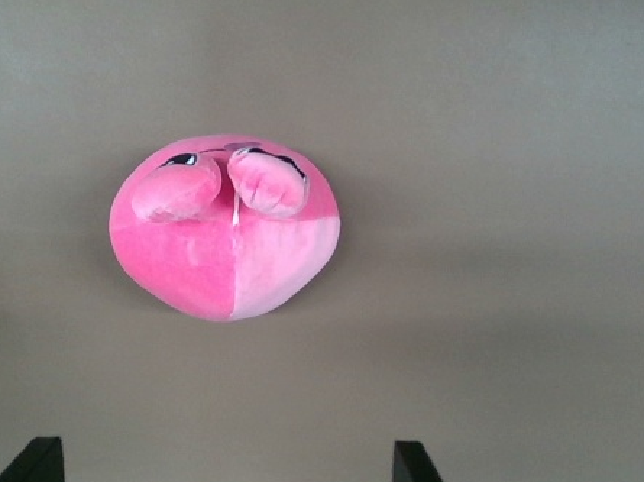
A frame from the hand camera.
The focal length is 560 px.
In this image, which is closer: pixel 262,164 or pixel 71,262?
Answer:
pixel 262,164
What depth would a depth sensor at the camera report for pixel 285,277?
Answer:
43 cm
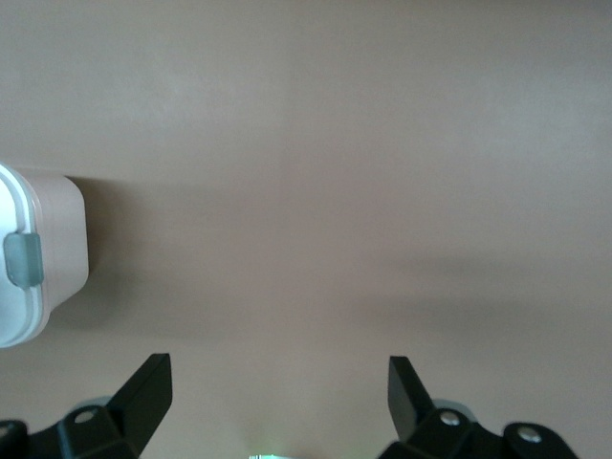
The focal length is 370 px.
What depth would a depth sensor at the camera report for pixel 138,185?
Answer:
58 cm
